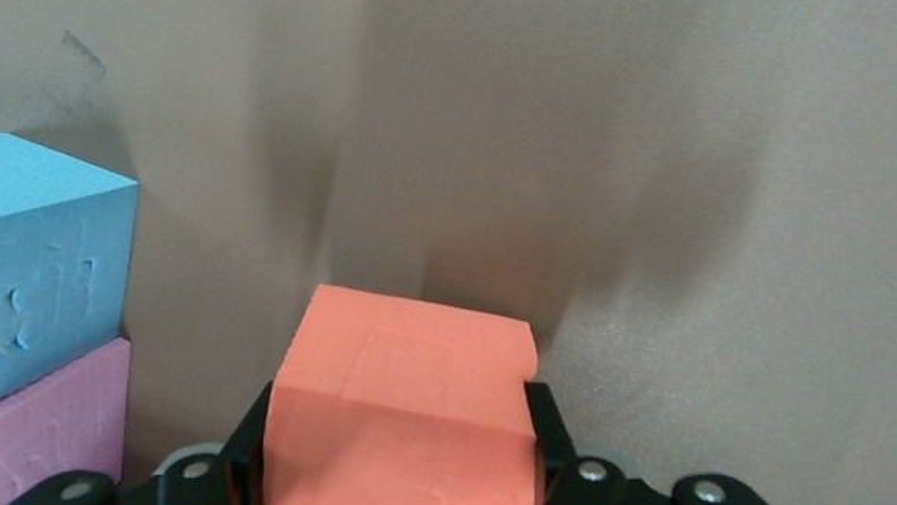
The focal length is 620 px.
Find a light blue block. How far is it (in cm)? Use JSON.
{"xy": [29, 261], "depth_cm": 17.6}
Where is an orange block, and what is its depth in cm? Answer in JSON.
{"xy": [402, 442], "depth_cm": 12.0}
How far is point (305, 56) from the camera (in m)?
0.185
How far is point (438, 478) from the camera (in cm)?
12.1
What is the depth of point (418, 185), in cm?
18.4
